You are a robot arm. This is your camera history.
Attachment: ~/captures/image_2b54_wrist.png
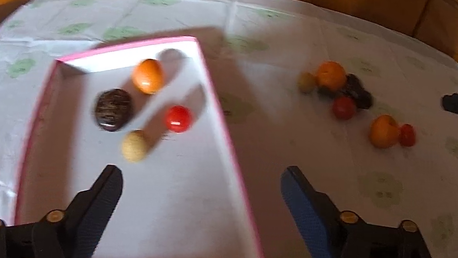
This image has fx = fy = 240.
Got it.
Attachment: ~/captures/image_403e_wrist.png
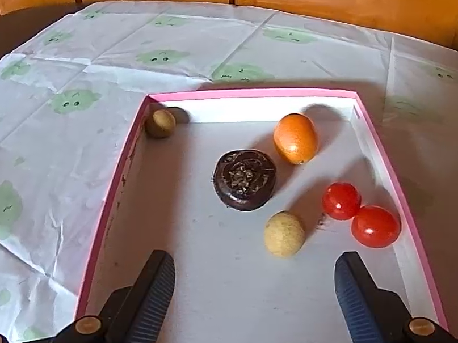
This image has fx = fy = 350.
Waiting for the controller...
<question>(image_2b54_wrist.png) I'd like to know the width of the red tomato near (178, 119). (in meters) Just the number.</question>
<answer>0.026</answer>
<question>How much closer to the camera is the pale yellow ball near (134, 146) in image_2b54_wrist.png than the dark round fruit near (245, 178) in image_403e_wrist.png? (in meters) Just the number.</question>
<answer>0.035</answer>
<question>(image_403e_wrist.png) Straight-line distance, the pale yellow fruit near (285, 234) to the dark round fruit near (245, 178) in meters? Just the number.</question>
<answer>0.047</answer>
